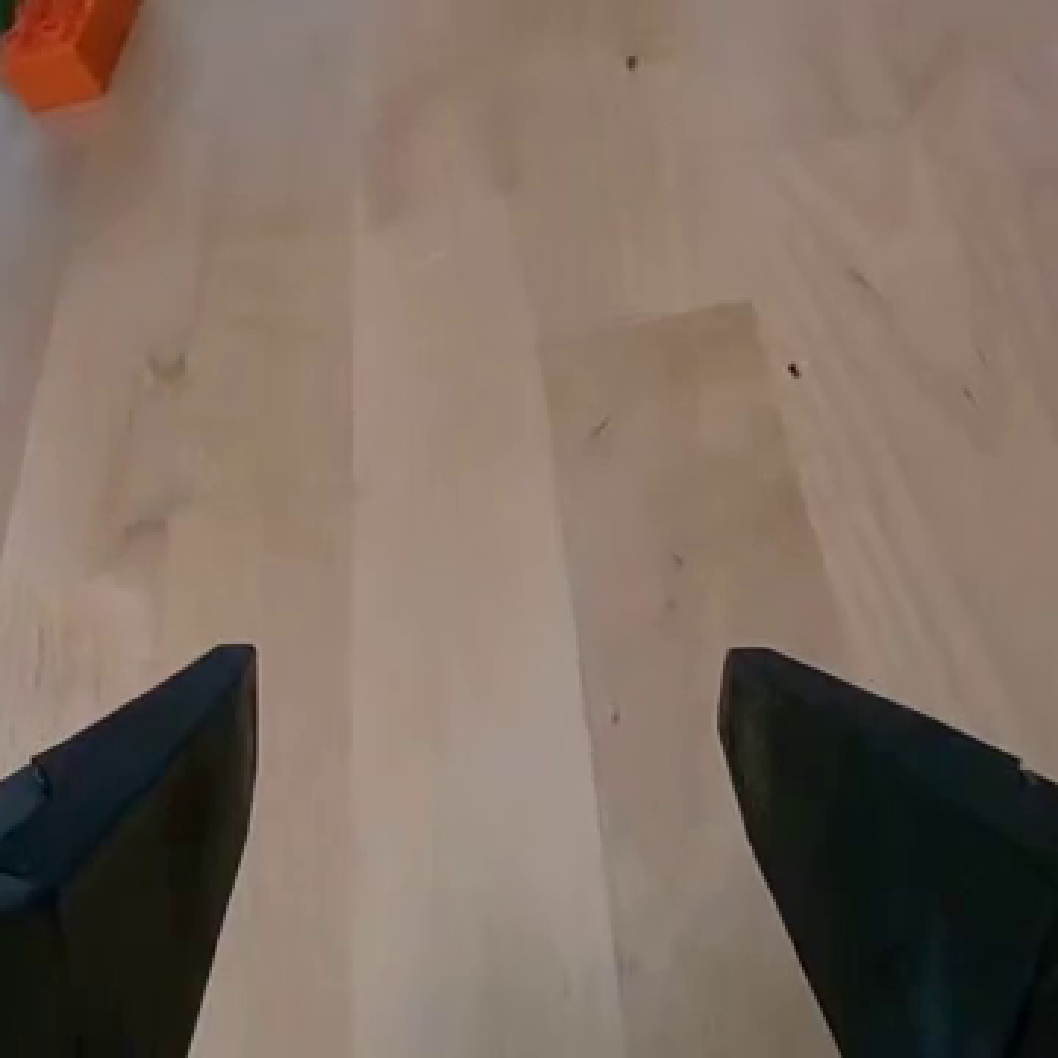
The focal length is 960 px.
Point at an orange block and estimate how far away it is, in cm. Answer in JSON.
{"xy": [63, 74], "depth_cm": 32.7}
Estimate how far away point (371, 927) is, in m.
0.171
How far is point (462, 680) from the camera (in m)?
0.189
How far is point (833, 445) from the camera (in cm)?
19.0
